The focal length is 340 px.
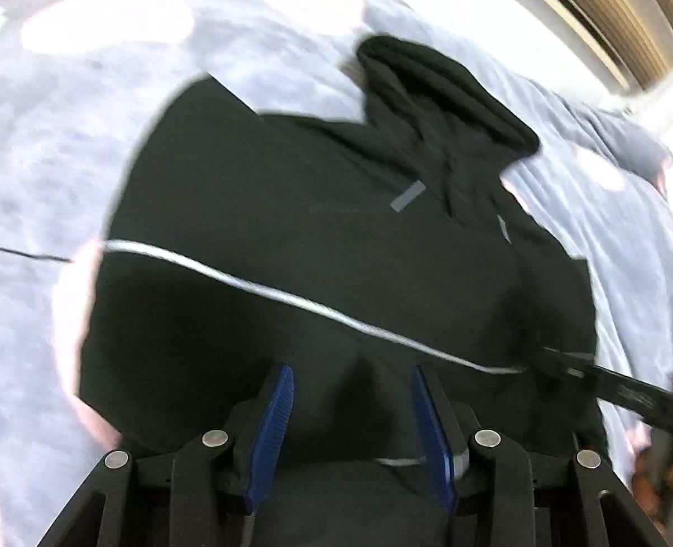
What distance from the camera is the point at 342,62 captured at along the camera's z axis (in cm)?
42.3

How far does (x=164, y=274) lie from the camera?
0.17 meters

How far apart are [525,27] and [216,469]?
97.1 centimetres

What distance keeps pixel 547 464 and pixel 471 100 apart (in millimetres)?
502

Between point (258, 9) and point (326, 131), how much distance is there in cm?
29.9

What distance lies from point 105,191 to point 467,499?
28.4 cm

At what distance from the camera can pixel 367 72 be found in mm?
403

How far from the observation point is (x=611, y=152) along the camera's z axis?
25.28 inches

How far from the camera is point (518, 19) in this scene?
1.880ft

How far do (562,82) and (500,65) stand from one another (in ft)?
0.99

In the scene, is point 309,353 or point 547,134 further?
point 547,134

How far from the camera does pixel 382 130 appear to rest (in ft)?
1.21

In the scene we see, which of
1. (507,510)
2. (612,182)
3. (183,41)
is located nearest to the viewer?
(507,510)

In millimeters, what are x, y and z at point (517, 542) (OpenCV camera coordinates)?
(32, 49, 41)

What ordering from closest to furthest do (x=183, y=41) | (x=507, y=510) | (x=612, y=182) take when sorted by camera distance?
1. (x=507, y=510)
2. (x=183, y=41)
3. (x=612, y=182)

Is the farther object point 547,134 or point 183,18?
point 547,134

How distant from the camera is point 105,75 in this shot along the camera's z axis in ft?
0.82

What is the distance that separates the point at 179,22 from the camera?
0.33 meters

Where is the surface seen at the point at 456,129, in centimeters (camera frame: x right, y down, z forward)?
(16.8, -20.7, 43.7)

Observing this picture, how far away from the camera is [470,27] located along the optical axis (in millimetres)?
625

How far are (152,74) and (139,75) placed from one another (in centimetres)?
1.5

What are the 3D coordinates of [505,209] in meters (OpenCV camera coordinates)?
(0.221, -0.086, 0.406)

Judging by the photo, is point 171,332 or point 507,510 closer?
point 507,510
